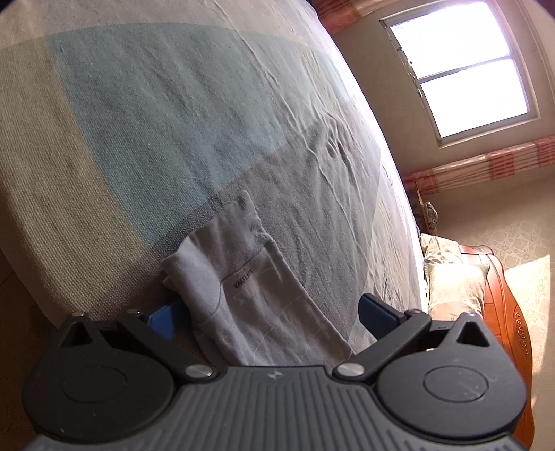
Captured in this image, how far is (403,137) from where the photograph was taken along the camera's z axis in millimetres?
2231

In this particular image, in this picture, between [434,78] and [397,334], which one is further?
[434,78]

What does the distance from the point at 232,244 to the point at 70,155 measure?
0.113m

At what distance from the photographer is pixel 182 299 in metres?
0.125

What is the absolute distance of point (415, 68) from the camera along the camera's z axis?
1878 millimetres

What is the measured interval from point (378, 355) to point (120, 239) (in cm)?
13.0

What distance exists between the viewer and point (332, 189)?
359 millimetres

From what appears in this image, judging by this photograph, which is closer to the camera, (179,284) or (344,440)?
(344,440)

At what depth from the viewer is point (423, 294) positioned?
3.699 feet

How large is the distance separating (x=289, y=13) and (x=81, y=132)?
697 mm

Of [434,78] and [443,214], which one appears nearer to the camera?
[434,78]

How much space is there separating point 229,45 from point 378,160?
703 mm

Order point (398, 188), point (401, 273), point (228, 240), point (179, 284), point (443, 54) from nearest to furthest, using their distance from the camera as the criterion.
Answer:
1. point (179, 284)
2. point (228, 240)
3. point (401, 273)
4. point (398, 188)
5. point (443, 54)

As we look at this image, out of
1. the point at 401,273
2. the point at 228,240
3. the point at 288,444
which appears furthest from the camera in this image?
the point at 401,273

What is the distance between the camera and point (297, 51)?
0.434 meters

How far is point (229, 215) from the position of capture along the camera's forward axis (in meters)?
0.159

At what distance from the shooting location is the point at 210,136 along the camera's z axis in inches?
7.53

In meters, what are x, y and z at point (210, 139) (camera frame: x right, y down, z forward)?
(-0.051, -0.075, 0.191)

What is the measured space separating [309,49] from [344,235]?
18.98 inches

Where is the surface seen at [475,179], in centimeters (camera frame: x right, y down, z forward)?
(203.8, -55.2, 199.8)

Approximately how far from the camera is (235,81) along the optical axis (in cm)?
23.3

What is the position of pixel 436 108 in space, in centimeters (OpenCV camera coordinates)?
(164.3, -127.3, 200.9)

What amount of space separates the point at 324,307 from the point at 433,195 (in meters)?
2.698
